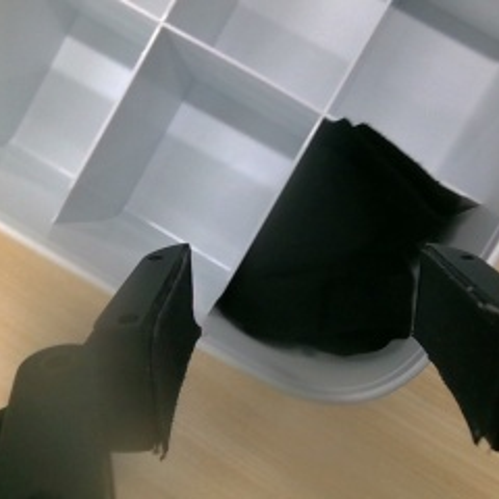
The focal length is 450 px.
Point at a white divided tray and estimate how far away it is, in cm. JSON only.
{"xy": [65, 140], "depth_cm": 20.6}
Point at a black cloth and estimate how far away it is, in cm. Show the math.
Position in the image: (352, 263)
Edge pixels: (299, 343), (406, 156)
Size in pixels = √((406 − 299)² + (343 − 156)²) = 215 px
Physical size ≈ 7.8 cm
Distance = focal length × physical size / size in pixels = 450 × 7.8 / 215 = 16.3 cm
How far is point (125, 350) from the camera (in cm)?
6.9
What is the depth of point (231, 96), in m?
0.196
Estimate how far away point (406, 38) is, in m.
0.195
